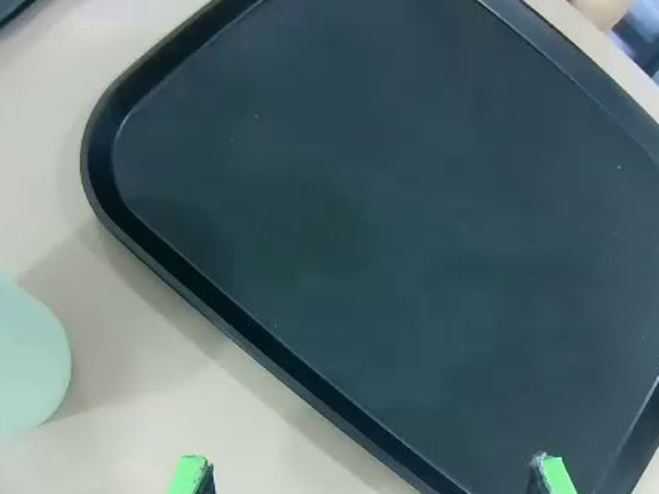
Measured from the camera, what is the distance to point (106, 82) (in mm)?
281

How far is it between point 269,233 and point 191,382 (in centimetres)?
8.0

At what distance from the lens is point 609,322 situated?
0.28m

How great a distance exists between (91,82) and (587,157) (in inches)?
11.31

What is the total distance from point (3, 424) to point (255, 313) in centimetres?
12.5

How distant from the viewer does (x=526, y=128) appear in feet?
0.99

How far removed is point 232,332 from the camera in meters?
0.24

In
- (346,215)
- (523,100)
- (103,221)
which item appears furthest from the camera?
(523,100)

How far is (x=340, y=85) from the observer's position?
0.29 m

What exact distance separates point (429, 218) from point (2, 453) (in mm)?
246

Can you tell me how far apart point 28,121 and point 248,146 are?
0.413 ft

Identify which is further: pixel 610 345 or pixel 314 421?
pixel 610 345

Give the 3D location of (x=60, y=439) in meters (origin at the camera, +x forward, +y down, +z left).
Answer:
(0.232, 0.088, 0.130)

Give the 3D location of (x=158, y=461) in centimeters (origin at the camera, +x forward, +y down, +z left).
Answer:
(23.6, 9.7, 8.1)

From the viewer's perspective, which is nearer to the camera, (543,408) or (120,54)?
(543,408)

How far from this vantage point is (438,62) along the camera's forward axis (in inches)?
12.05

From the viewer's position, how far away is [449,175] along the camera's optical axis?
287mm

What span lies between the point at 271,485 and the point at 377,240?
129 mm

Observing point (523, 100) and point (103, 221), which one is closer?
point (103, 221)

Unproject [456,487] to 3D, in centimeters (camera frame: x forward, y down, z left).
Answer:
(24.5, 11.6, -6.1)

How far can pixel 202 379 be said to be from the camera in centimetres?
24.9

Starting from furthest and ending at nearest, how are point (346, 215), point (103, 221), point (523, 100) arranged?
point (523, 100) > point (346, 215) > point (103, 221)

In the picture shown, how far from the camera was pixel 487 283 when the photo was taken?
0.28m
